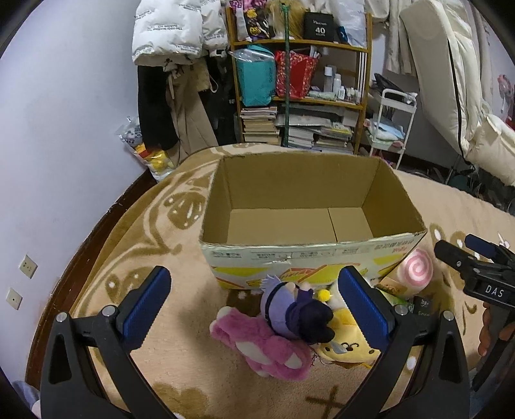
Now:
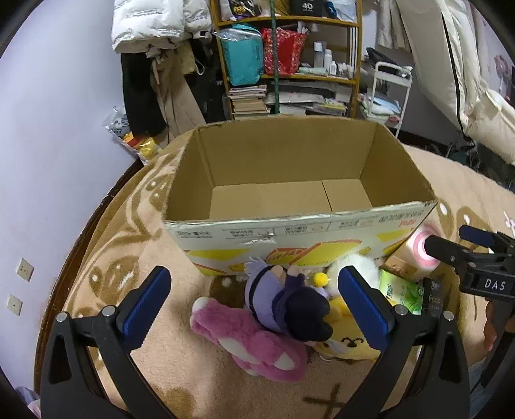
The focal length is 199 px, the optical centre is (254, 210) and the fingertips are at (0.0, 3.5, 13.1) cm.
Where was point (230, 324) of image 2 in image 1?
[249, 329]
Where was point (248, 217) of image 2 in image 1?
[272, 243]
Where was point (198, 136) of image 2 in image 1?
[223, 165]
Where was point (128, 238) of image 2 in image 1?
[147, 250]
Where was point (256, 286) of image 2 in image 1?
[272, 298]
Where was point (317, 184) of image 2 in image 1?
[324, 211]
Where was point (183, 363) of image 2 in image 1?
[200, 365]
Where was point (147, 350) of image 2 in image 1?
[164, 353]
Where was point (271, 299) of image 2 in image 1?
[285, 309]
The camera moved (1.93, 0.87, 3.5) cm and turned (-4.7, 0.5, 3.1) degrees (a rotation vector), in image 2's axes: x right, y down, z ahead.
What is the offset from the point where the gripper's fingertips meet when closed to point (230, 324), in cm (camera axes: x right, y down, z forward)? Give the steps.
Same point in image 1: (249, 329)
Lens distortion: too large to triangulate
Depth ≈ 14.3 cm
Right of the camera ≈ -2.0 cm
Down from the camera ≈ 9.4 cm
Offset = (right, down, depth) − fingertips = (-2.0, 9.4, 14.3) − (0.0, 3.5, 13.1) = (-2.0, 5.9, 1.2) cm
Between the fingers? no
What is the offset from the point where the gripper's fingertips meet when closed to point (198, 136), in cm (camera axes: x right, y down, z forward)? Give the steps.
Same point in image 1: (223, 165)
Lens distortion: too large to triangulate
Depth ≈ 22.2 cm
Right of the camera ≈ -6.8 cm
Down from the camera ≈ -9.0 cm
Offset = (right, down, depth) − fingertips = (-6.8, -9.0, 22.2) − (0.0, 3.5, 13.1) = (-6.8, -12.5, 9.1) cm
Between the fingers? no
